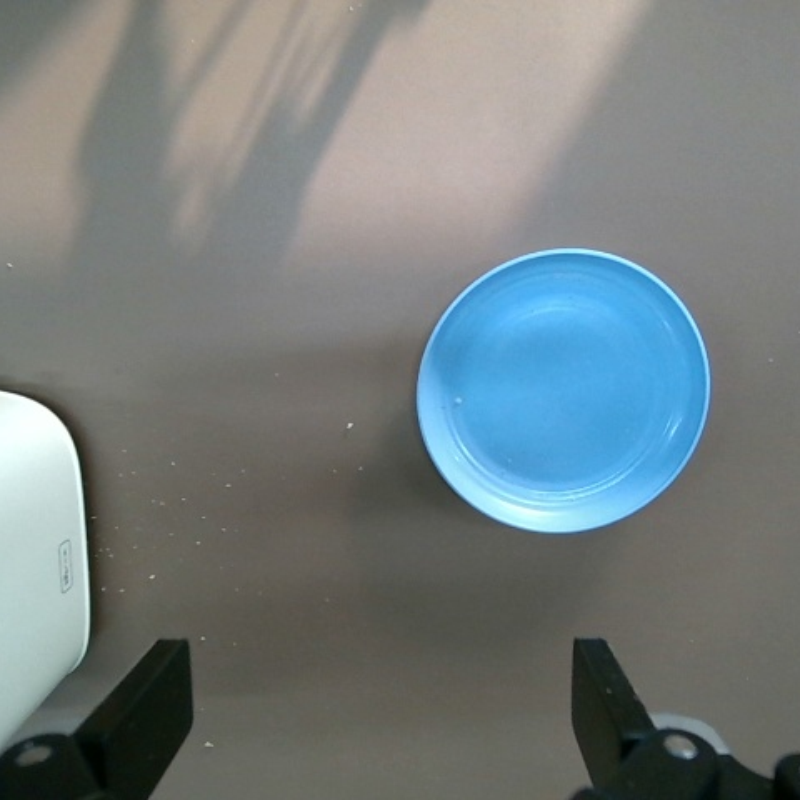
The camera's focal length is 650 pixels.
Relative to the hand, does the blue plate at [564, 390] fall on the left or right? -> right
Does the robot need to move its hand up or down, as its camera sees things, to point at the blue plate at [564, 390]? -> up
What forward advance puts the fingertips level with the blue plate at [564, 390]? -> around 30.1 cm
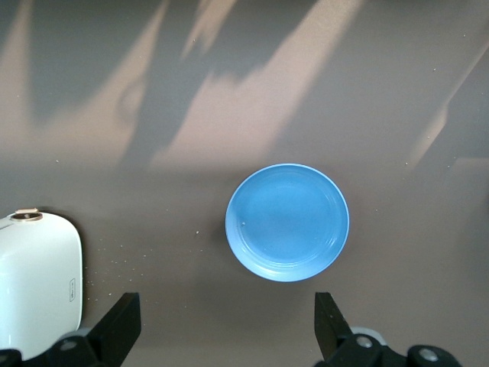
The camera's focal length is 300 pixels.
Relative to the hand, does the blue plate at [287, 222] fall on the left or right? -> right
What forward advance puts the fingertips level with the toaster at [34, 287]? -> around 21.7 cm
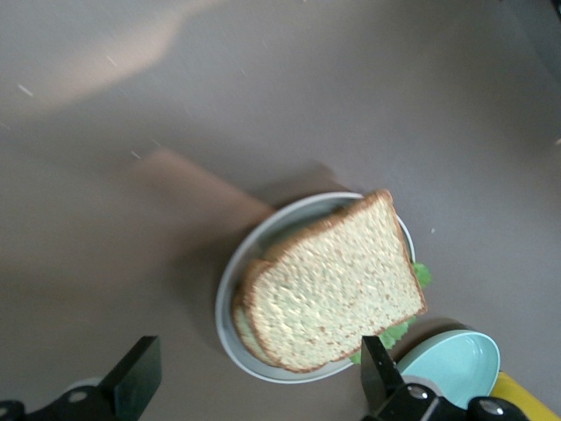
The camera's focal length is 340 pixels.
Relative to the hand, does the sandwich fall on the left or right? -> right
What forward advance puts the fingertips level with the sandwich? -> around 11.5 cm
